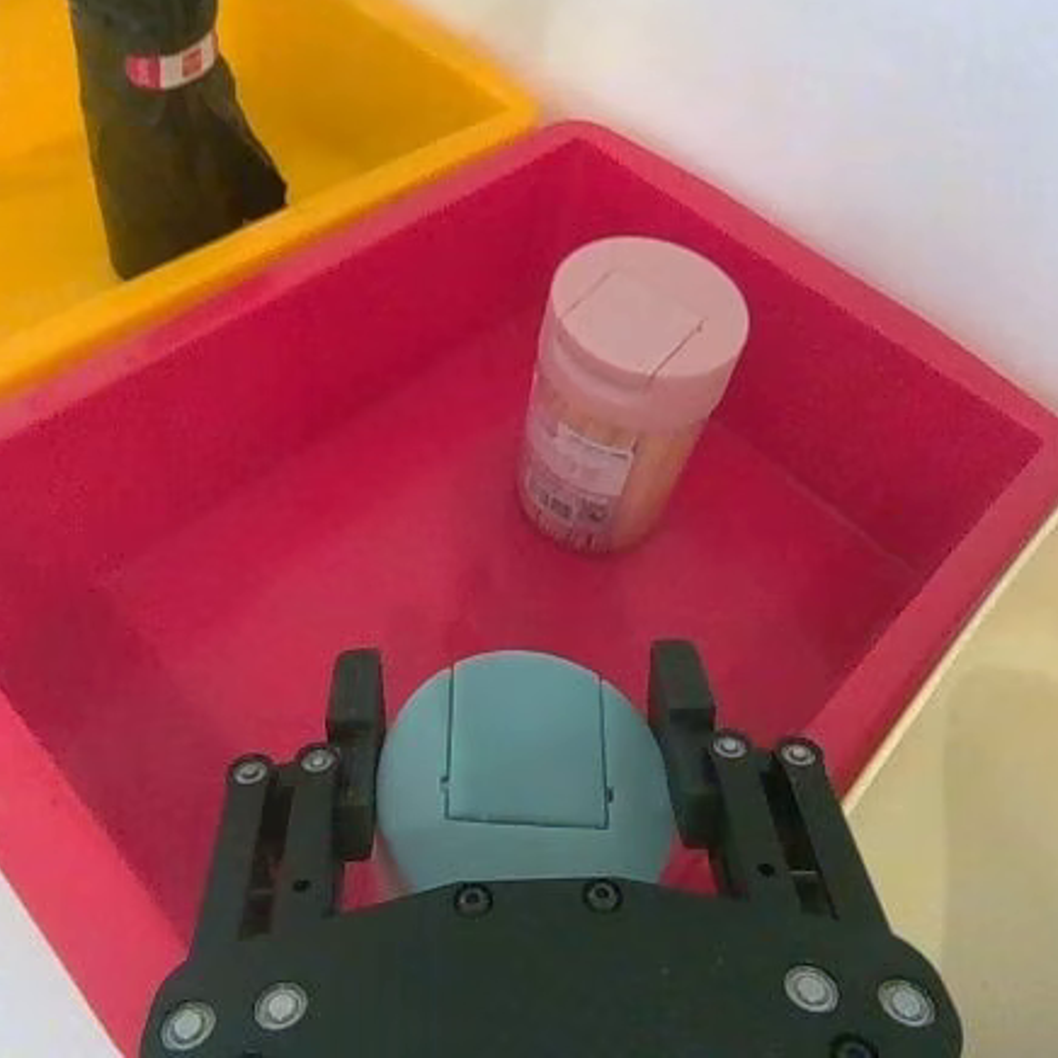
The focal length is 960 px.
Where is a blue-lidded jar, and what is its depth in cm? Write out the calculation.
Position in the image: (525, 748)
Endpoints: (380, 774), (664, 763)
Span in pixels = sqrt((664 - 380)**2 + (774 - 763)**2) = 284 px
True span ~ 4.4 cm
Distance = focal length * true span / span in pixels = 960 * 4.4 / 284 = 14.9 cm
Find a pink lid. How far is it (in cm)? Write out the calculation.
Position in the image: (624, 391)
Endpoints: (550, 299), (733, 363)
Span in pixels = sqrt((733 - 550)**2 + (363 - 299)**2) = 194 px
True span ~ 4.6 cm
Distance = focal length * true span / span in pixels = 960 * 4.6 / 194 = 22.8 cm
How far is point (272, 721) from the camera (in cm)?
24.6
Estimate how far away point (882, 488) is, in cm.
28.1
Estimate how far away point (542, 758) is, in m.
0.147
